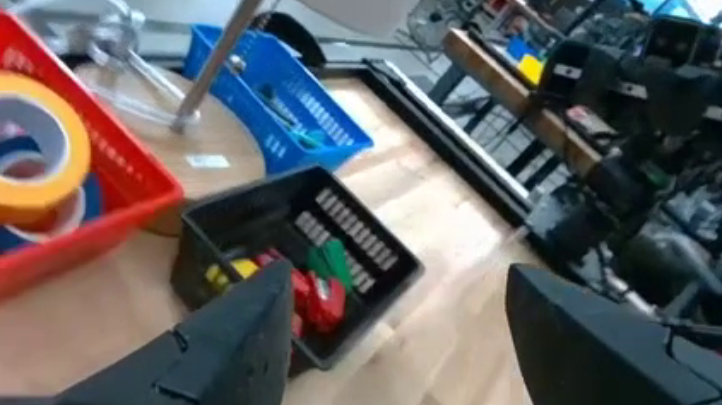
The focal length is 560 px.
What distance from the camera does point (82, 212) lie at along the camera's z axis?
0.889 feet

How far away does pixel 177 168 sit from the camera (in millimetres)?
343

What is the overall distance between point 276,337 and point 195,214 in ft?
0.718

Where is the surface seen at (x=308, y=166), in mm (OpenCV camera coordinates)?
(-38, -26, 399)

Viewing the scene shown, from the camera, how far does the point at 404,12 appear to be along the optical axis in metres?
0.296

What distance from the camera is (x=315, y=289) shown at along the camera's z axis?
0.370 m

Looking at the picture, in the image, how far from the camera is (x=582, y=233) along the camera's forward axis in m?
0.712

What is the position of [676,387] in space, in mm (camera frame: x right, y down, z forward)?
(35, 20, 62)

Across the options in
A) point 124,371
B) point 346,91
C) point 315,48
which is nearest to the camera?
point 124,371

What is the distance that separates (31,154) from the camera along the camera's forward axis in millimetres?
255

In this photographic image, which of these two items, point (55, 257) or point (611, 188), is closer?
point (55, 257)

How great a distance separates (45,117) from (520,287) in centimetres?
23.3

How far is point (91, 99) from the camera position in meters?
0.298

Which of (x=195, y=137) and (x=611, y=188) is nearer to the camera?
(x=195, y=137)

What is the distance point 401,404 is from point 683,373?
32.0 centimetres

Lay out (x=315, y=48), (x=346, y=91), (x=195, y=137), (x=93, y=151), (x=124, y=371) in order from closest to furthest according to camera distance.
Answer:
(x=124, y=371), (x=93, y=151), (x=195, y=137), (x=315, y=48), (x=346, y=91)

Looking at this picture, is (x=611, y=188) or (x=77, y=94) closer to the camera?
(x=77, y=94)

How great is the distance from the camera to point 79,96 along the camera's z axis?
300 millimetres

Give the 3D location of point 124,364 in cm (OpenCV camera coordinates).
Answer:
(-2.8, 1.9, 6.5)

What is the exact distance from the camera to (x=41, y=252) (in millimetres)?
220

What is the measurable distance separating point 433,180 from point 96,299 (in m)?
0.481

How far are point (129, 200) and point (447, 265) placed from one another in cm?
33.6

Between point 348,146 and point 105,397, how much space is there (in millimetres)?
406
